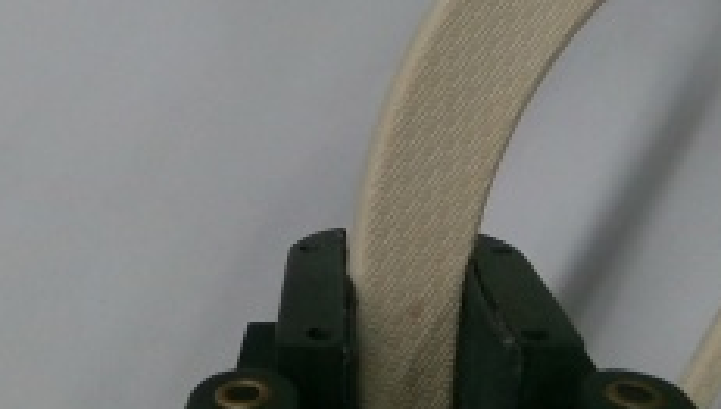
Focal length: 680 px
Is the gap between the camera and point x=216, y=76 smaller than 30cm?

yes

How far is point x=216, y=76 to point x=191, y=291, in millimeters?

I get 74mm.

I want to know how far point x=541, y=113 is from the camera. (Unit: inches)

Its depth is about 7.2in.

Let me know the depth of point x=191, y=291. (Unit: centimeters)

The depth is 18.4cm.

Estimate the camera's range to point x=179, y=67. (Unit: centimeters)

Estimated at 22.6cm.

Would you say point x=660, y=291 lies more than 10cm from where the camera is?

yes

